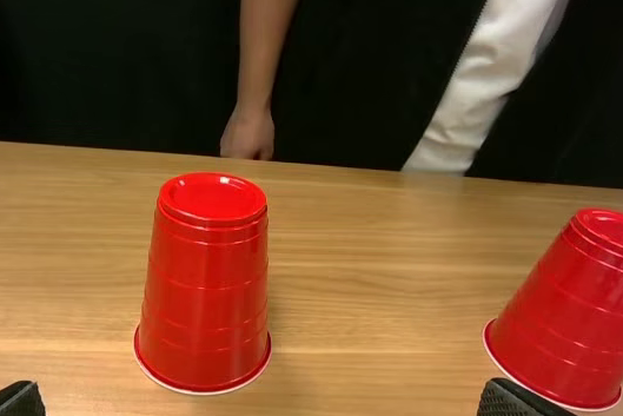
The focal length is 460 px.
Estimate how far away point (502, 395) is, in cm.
7.5
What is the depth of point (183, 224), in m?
0.236
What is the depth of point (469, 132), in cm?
64.4
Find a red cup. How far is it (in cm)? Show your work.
Pixel: (201, 335)
Opposite edges: (202, 173), (202, 393)
Size in the image = 393 - 173 = 220 px
Physical size ≈ 13.3 cm
Depth = focal length × physical size / size in the image = 460 × 13.3 / 220 = 27.8 cm
